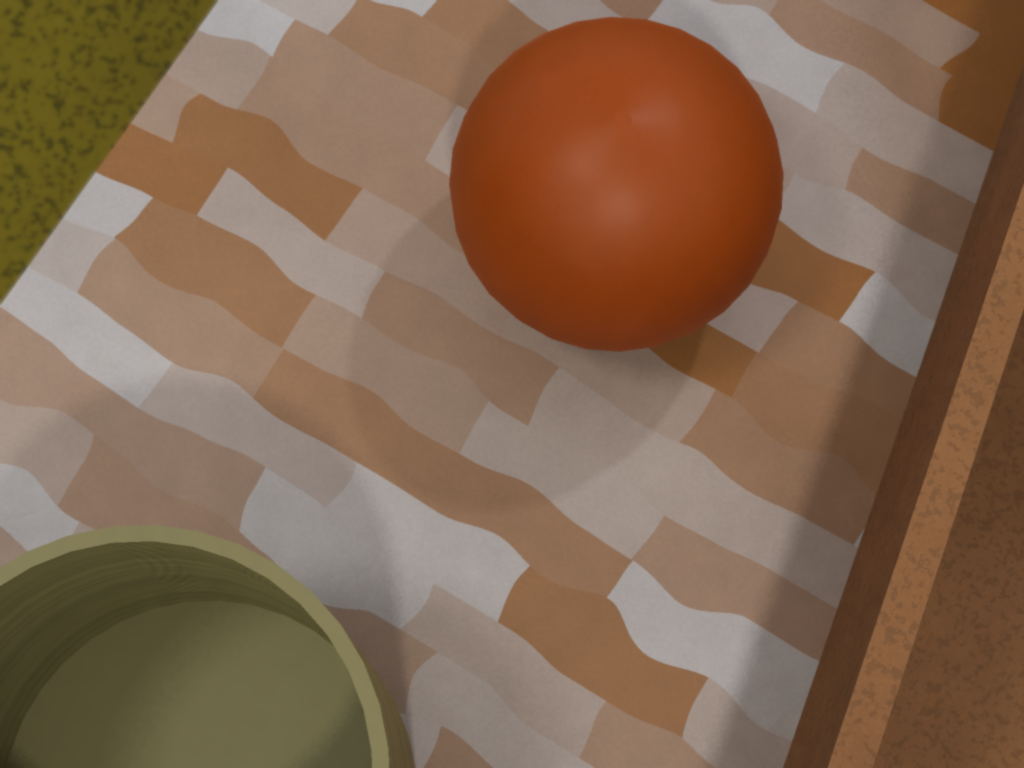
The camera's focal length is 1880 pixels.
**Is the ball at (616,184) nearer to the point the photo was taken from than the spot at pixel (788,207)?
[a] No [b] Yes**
b

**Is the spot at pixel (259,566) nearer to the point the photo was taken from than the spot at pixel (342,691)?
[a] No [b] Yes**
b

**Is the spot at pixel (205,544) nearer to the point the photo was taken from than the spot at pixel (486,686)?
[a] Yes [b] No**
a

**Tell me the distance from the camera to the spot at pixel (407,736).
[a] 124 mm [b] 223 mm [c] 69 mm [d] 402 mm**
d

